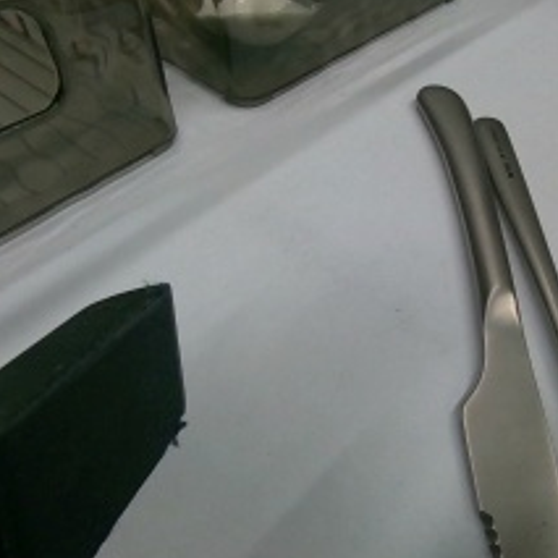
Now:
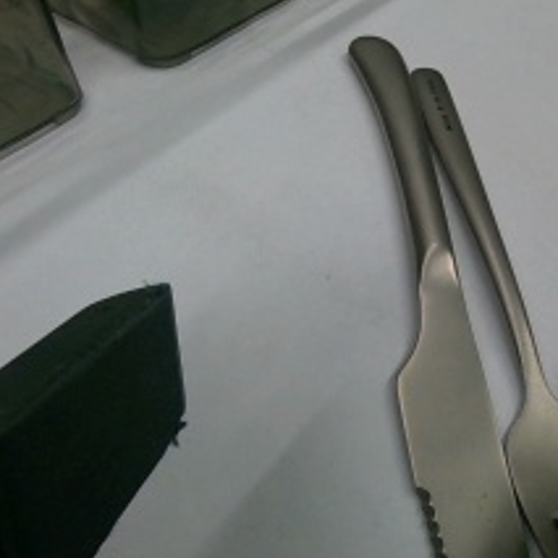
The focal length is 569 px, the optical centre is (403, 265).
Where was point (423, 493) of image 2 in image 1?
[485, 517]
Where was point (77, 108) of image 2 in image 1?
[171, 142]
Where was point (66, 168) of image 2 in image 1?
[162, 197]
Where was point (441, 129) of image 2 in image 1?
[503, 175]
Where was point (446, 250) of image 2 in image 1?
[508, 291]
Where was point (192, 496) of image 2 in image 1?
[275, 505]
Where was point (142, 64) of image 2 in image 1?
[229, 103]
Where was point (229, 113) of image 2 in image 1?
[306, 152]
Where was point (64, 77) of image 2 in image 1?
[163, 114]
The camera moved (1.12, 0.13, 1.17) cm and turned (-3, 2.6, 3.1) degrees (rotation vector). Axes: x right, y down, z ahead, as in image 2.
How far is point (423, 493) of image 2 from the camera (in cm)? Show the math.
Match in image 1: (485, 517)
Lens distortion: small
With the camera's turn undone = (485, 517) rotated by (3, -2.6, -3.1) degrees = (470, 477)
Parallax in x = 470 - 423 = 47 px
Pixels from centre = 470 - 403 = 67 px
Depth = (focal length × move right - pixels from centre × move ahead) / parallax = (569 × 1.12 - 67 × 1.17) / 47 = (637.28 - 78.39) / 47 = 558.89 / 47 = 11.9 cm
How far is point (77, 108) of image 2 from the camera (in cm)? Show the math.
Match in image 1: (171, 142)
Lens distortion: small
With the camera's turn undone = (171, 142) rotated by (3, -2.6, -3.1) degrees = (130, 122)
Parallax in x = 130 - 77 = 53 px
Pixels from centre = 130 - 403 = -273 px
Depth = (focal length × move right - pixels from centre × move ahead) / parallax = (569 × 1.12 - (-273) × 1.17) / 53 = (637.28 - (-319.41)) / 53 = 956.69 / 53 = 18.1 cm
